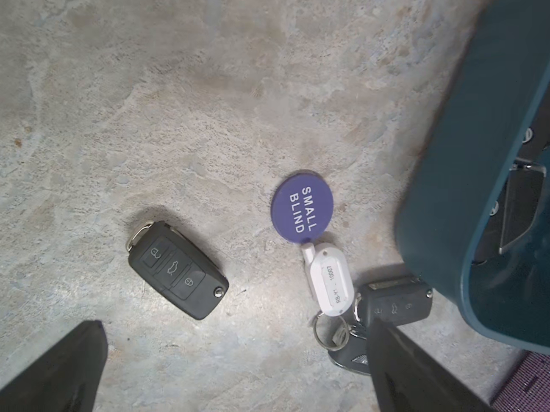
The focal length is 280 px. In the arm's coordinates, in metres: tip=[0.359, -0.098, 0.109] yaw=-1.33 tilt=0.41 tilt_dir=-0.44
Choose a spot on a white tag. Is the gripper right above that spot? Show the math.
White tag: pixel (330, 281)
Going straight down, the gripper lands at: (198, 228)
Offset right in the image ≈ 0.092 m
Offset up in the image ≈ -0.042 m
Image right, in the arm's axes = (cos(yaw), sin(yaw)) = (cos(-1.33), sin(-1.33)) = (0.238, -0.971)
Image up, in the arm's axes = (-sin(yaw), cos(yaw)) = (0.971, 0.238)
Move = offset right × image right + offset up × image up = 0.092 × (0.238, -0.971) + (-0.042) × (0.971, 0.238) = (-0.019, -0.099) m
Goal = tip + move = (0.359, -0.098) + (-0.019, -0.099) = (0.340, -0.197) m
Distance to move = √((-0.019)² + (-0.099)²) = 0.101 m
Lined up (within 0.02 m)? 0.101 ≥ 0.02, so no
